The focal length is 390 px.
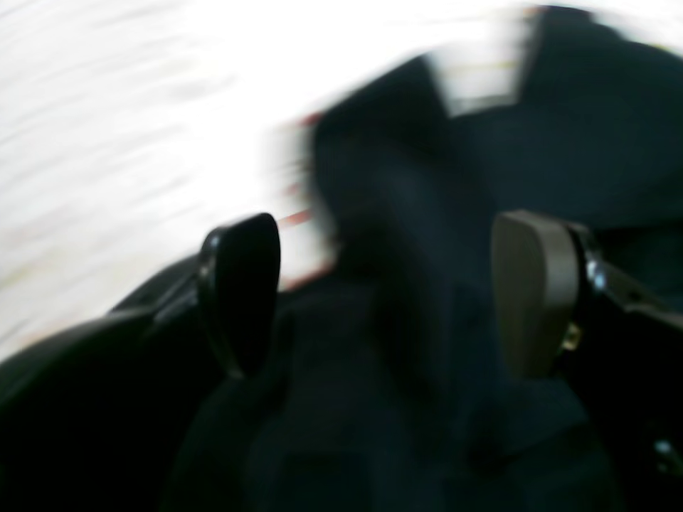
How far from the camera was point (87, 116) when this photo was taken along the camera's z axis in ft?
0.808

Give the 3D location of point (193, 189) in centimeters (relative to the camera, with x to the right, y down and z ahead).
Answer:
(-8.0, -3.7, 22.7)

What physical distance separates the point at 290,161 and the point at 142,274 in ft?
0.322

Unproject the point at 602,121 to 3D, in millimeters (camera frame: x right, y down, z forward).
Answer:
(141, -73, 192)

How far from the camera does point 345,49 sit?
0.782 feet

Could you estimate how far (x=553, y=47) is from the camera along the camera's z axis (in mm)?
209

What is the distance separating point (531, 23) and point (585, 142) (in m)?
0.091

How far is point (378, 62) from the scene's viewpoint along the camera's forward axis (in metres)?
0.234

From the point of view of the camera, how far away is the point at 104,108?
24.6cm

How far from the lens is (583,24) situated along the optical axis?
0.215 meters

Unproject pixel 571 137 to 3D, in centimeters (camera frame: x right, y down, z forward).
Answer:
(12.3, -6.4, 19.3)

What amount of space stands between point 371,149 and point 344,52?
0.261 ft

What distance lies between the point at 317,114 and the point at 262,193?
56mm

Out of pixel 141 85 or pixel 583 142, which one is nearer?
pixel 583 142

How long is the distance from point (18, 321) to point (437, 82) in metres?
0.255

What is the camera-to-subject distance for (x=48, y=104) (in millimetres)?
251

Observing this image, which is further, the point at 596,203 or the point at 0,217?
the point at 0,217

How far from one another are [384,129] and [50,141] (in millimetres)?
192

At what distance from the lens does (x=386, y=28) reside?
239 millimetres

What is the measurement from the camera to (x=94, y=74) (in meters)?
0.253
